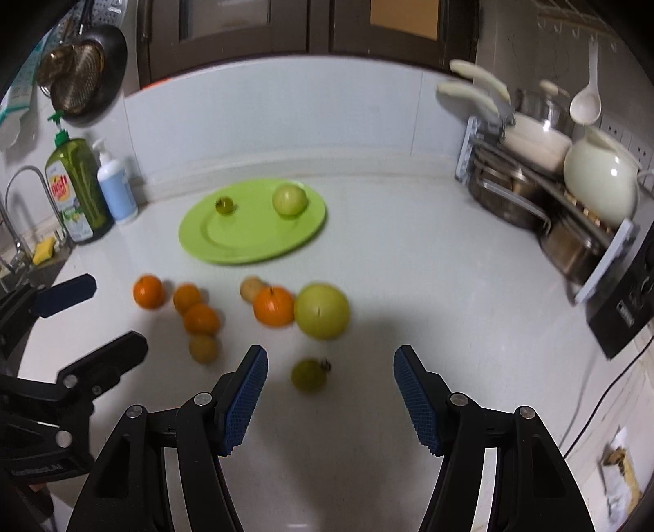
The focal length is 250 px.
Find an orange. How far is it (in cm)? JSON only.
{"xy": [273, 306], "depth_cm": 21.9}
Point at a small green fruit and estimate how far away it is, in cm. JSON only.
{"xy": [309, 375], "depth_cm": 18.3}
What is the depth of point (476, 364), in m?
0.212
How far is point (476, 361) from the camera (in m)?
0.214
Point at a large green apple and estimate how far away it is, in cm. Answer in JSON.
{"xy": [322, 311], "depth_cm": 20.3}
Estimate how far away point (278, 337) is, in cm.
23.2
